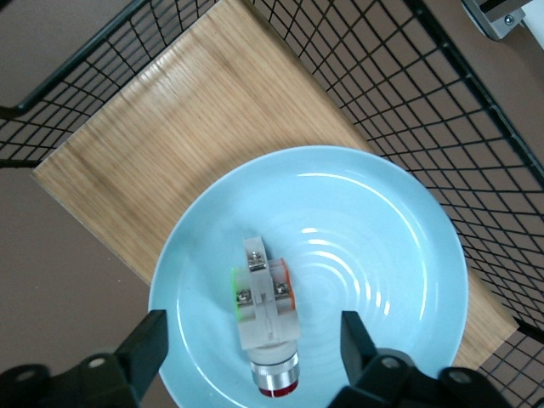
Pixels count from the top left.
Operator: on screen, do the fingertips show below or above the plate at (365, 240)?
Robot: In the 2D image, the fingertips are below the plate at (365, 240).
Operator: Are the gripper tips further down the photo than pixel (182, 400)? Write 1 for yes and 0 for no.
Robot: 0.
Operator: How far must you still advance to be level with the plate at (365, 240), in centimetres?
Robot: 4.1 centimetres from the fingertips.
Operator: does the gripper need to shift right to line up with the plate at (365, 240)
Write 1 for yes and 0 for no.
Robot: 1
